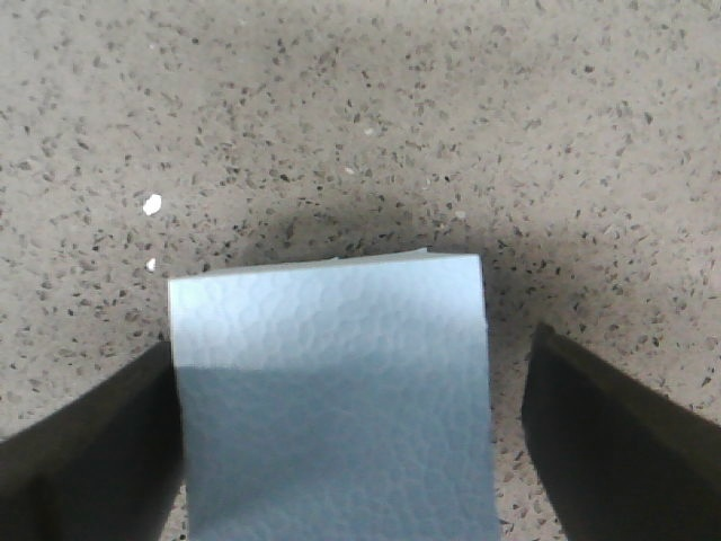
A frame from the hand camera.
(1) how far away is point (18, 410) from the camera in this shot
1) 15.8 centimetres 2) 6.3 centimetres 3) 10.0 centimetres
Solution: 1
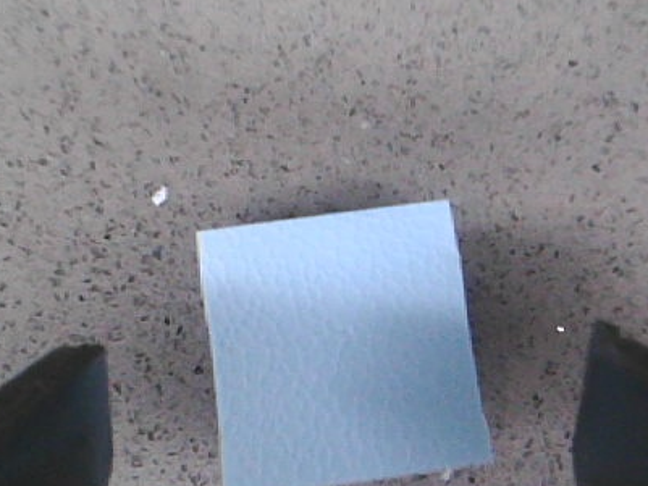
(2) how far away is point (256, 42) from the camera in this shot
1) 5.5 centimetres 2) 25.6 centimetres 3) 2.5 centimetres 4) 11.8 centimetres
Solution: 2
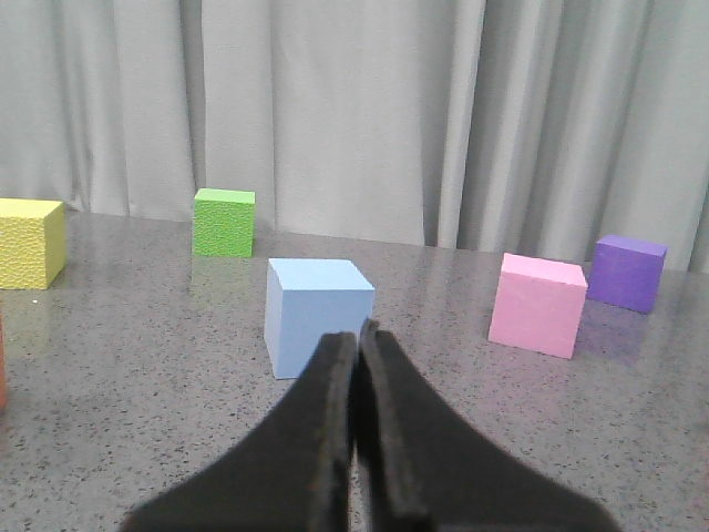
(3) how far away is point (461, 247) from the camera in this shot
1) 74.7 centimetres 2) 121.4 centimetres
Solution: 1
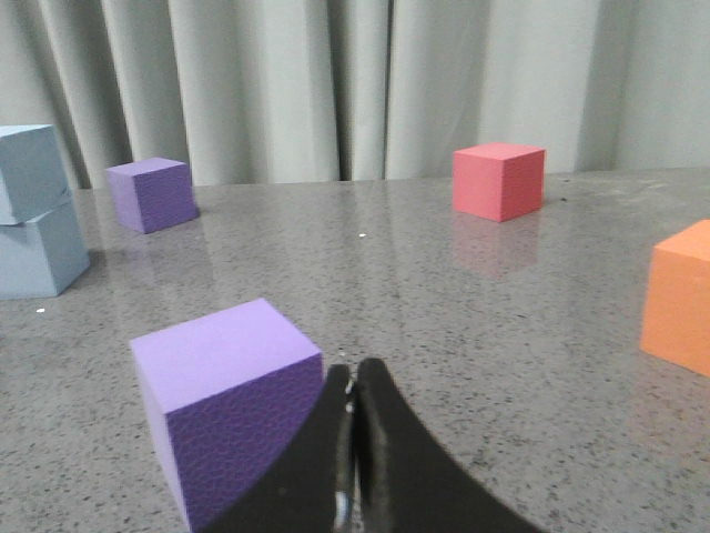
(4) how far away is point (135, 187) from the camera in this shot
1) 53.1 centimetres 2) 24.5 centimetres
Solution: 1
